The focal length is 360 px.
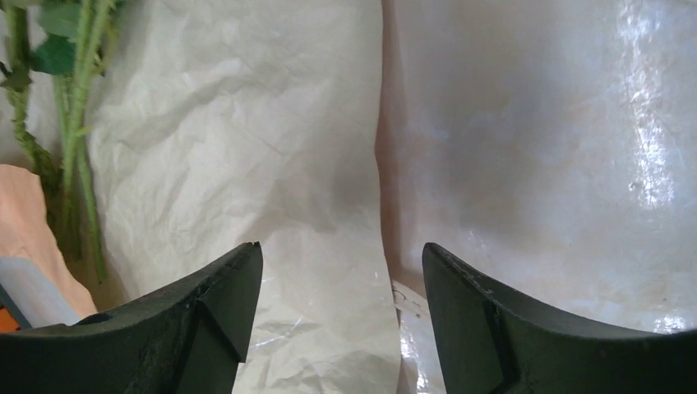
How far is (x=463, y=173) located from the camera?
14.9 cm

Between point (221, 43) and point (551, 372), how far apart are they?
18.5 centimetres

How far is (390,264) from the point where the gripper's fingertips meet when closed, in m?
0.05

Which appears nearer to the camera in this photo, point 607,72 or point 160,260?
point 607,72

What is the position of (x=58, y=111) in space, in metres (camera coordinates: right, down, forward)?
(-0.204, -0.062, 0.247)

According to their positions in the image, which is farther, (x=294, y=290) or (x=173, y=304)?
(x=294, y=290)

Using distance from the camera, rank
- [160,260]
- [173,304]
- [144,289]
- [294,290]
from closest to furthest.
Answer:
[173,304]
[294,290]
[160,260]
[144,289]

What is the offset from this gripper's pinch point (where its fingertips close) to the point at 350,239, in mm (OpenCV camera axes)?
(5, 1, 39)

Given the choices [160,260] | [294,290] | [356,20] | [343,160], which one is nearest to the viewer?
[356,20]

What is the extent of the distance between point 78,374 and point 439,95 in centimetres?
13.5

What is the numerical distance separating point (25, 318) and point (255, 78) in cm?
55.8

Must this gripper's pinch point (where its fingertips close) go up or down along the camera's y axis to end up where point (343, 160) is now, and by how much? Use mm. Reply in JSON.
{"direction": "up", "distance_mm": 39}

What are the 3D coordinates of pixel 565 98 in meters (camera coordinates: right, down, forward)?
(0.076, -0.035, 0.124)

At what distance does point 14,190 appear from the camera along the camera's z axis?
0.26 metres

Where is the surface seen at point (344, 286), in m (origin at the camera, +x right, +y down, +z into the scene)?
(-0.002, 0.050, 0.203)

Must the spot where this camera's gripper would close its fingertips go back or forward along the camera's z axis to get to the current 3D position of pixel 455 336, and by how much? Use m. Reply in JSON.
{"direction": "back", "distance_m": 0.045}

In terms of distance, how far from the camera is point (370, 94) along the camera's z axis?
15.3 centimetres

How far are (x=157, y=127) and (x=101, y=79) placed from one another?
1.93 inches

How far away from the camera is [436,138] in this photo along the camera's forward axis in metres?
0.15

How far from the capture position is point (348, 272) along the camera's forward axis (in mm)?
198

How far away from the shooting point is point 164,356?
0.231ft

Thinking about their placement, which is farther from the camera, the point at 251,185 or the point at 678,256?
the point at 251,185

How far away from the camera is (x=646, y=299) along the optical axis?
13.8cm

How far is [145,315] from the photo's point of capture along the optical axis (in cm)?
7.3

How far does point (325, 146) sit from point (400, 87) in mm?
47

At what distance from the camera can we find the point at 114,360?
55 millimetres

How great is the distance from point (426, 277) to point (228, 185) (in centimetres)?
12.9
